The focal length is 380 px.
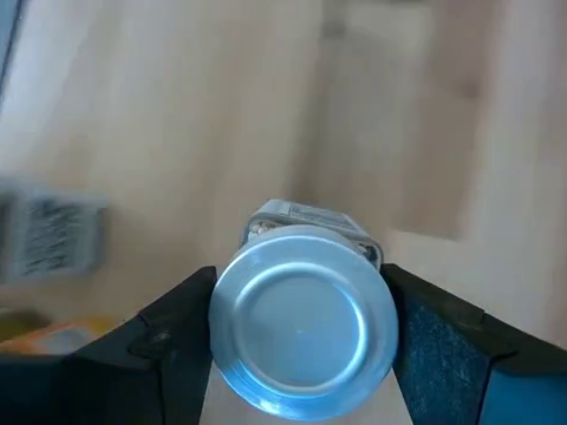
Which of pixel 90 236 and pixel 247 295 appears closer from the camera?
pixel 247 295

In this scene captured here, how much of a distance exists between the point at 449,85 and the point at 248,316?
9.21 inches

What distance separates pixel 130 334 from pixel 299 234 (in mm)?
42

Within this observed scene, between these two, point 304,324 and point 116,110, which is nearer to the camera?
point 304,324

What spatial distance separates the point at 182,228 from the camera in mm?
224

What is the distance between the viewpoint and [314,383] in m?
0.088

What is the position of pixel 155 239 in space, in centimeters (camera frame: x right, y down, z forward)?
(-7.7, 1.6, 22.5)

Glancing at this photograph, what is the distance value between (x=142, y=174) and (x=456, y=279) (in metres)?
0.208

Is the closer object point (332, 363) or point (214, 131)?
point (332, 363)

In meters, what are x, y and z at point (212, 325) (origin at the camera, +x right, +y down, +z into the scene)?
(-0.016, 0.025, 0.085)

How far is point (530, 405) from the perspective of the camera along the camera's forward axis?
5.2cm

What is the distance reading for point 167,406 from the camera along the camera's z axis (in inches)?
2.35

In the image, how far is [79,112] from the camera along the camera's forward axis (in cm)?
23.5

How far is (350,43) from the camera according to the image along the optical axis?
0.267 metres

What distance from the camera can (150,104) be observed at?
0.759 feet

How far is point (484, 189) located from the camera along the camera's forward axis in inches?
9.92

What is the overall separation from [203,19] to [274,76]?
5.9 cm
